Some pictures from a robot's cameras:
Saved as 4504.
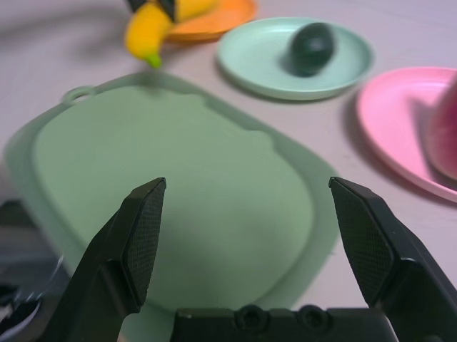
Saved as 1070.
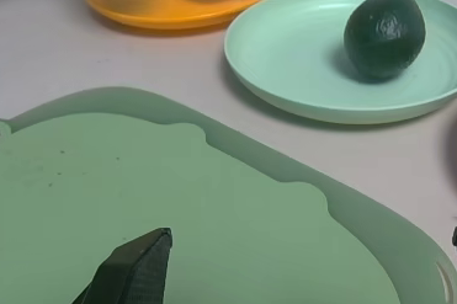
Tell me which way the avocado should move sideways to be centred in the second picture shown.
left
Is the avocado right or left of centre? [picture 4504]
right
